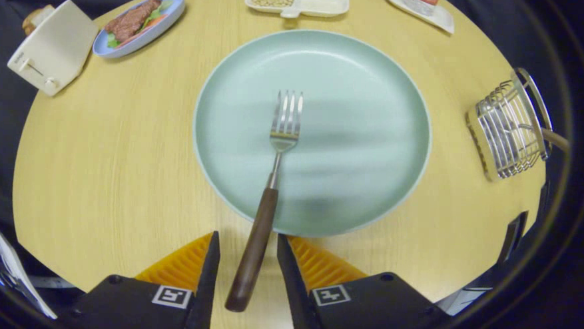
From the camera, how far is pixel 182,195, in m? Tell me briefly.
Roughly 0.172 meters.

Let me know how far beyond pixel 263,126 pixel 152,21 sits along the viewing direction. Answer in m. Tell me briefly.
Close to 0.047 meters.

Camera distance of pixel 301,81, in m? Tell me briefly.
Close to 0.193 meters.

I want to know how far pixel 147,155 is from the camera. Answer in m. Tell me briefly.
Roughly 0.181 meters from the viewpoint.

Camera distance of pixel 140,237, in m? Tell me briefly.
Maybe 0.159 meters.

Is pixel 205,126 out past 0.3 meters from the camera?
nope

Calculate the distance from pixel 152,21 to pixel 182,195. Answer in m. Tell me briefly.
Close to 0.349 meters.

